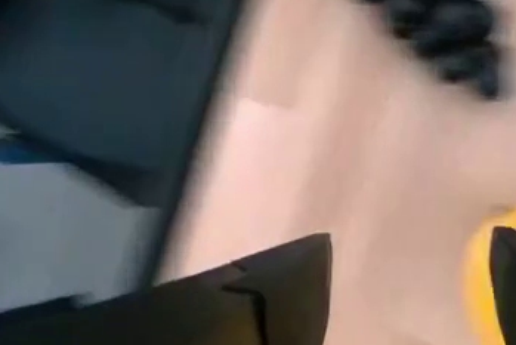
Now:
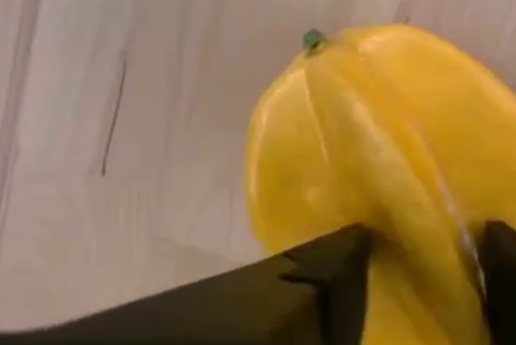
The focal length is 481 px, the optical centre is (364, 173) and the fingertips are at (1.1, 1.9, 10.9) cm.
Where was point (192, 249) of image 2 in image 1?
[427, 344]
